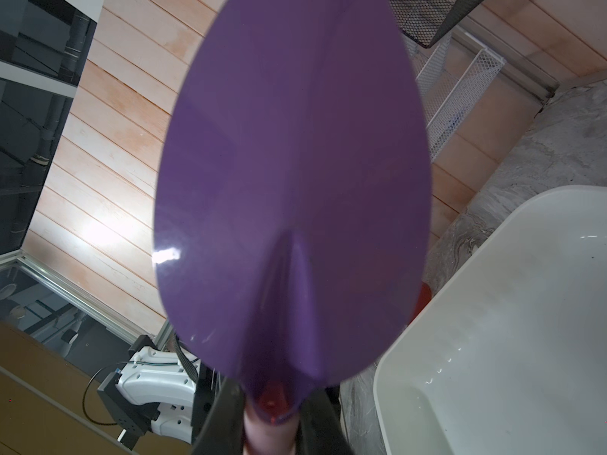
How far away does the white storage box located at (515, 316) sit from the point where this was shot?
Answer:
It's roughly 36 centimetres from the lens.
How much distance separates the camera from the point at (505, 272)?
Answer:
Depth: 36 centimetres.
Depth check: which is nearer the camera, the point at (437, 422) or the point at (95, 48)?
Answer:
The point at (437, 422) is closest.
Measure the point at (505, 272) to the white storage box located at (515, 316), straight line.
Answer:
Estimated: 5 centimetres.
